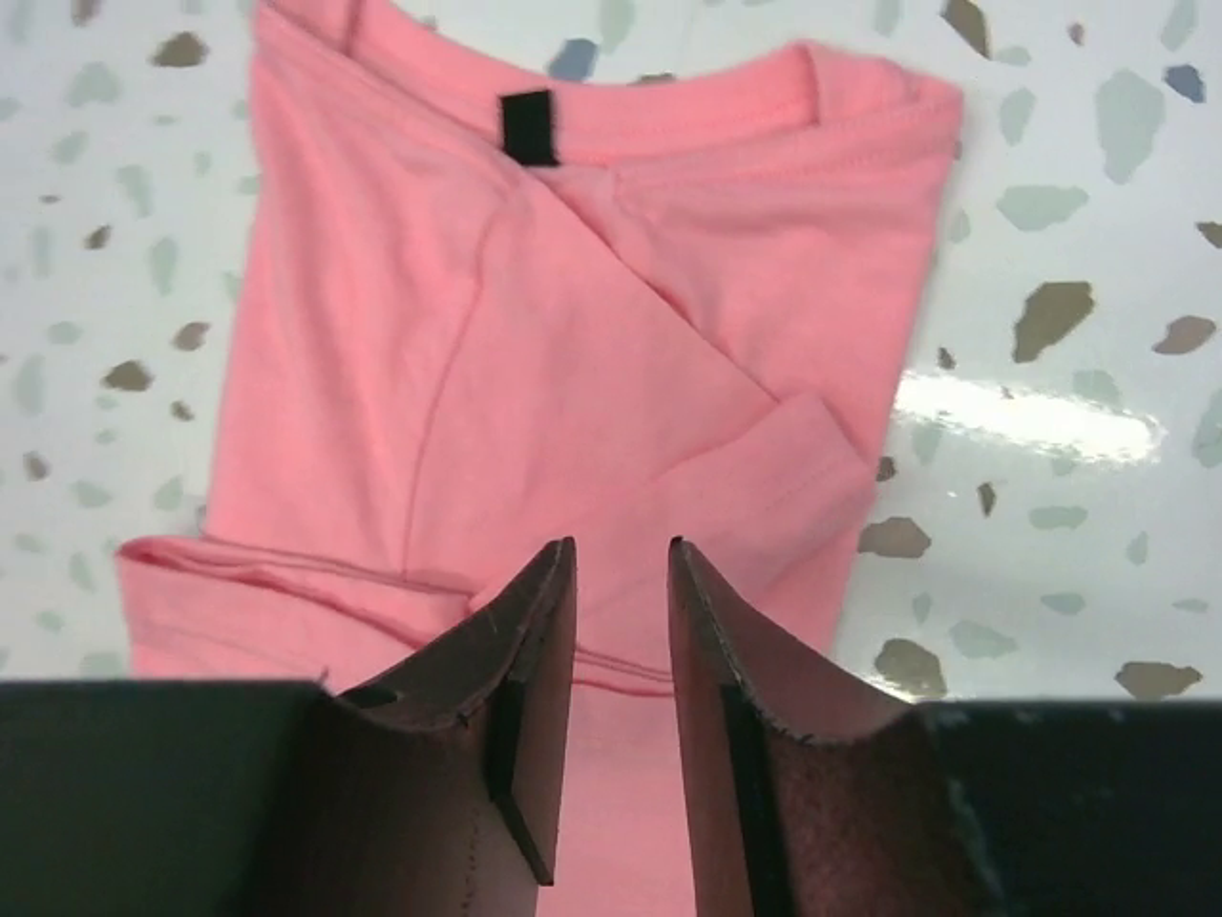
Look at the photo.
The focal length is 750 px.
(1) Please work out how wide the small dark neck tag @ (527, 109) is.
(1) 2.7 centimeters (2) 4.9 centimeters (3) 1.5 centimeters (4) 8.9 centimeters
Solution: (3)
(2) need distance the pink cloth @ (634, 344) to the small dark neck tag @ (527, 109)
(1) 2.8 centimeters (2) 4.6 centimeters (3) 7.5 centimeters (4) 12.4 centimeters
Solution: (3)
